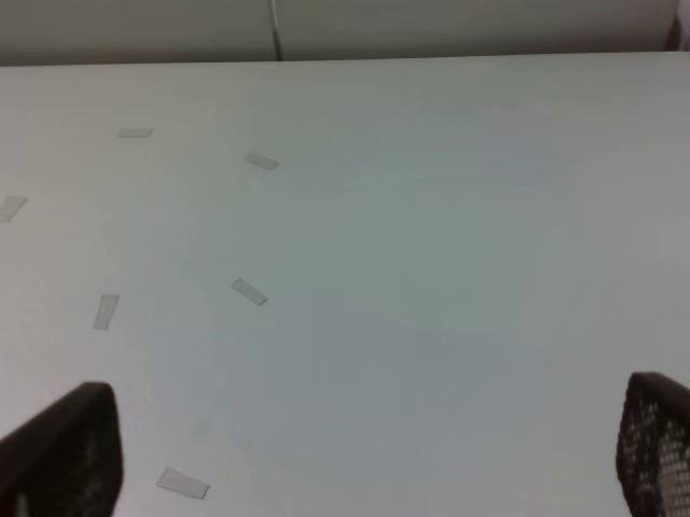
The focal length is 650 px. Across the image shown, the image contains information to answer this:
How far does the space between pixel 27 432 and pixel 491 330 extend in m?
0.329

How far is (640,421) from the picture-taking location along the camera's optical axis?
0.113m

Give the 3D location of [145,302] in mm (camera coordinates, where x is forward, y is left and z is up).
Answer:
(427, 129, -26)

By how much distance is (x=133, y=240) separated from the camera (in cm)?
47.2

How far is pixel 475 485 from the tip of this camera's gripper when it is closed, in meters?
0.230

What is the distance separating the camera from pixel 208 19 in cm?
63.6

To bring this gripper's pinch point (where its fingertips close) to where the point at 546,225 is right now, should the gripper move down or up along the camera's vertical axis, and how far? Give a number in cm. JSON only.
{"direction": "up", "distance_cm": 5.7}

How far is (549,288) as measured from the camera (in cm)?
41.5

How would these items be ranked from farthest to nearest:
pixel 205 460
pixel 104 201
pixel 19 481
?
pixel 104 201
pixel 205 460
pixel 19 481

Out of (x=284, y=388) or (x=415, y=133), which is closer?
(x=284, y=388)

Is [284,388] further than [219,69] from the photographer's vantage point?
No

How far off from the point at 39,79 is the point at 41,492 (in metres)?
0.638

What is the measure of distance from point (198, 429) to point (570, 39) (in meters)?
0.520

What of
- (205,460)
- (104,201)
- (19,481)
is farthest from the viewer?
(104,201)

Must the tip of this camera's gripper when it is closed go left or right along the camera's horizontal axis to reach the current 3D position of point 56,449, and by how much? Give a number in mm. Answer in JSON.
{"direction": "left", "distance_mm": 46}

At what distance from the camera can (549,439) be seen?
0.342 meters

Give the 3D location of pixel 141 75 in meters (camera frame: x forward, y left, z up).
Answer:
(0.629, 0.193, 0.180)

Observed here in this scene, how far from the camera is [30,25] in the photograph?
2.120 ft

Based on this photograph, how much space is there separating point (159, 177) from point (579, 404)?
1.160 ft

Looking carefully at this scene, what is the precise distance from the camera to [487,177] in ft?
1.629

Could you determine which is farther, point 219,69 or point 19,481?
point 219,69

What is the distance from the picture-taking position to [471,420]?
0.352 metres

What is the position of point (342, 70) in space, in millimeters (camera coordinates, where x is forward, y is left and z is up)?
(618, 0, 182)

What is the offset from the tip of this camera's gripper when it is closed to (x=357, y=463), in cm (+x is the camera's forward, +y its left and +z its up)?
(21.8, -0.3, -7.4)

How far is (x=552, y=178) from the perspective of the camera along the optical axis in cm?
49.1

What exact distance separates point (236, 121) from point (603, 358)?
35.9 centimetres

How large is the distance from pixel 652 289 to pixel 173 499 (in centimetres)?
30.8
